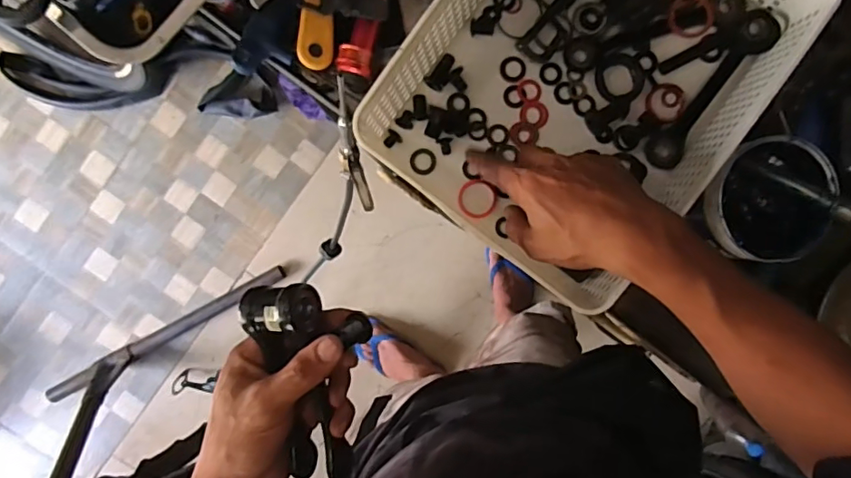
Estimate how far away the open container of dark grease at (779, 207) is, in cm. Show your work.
Edges: (703, 197), (839, 197)
Real size: about 11.5 cm
Size in pixels = 839 - 703 = 136 px
Focal length: about 540 px
Depth = focal length * real size / size in pixels = 540 * 11.5 / 136 = 45.7 cm
